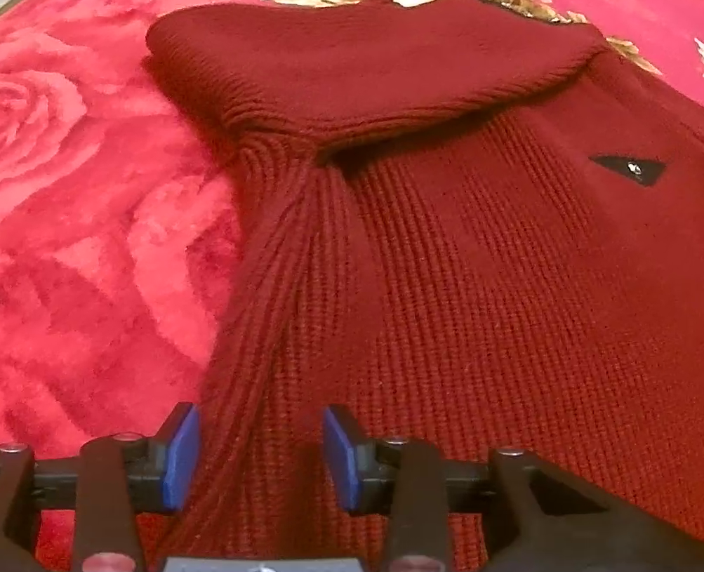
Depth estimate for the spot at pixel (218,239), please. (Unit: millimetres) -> 249
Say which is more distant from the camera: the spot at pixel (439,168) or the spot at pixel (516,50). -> spot at pixel (516,50)
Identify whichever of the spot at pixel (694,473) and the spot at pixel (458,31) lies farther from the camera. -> spot at pixel (458,31)
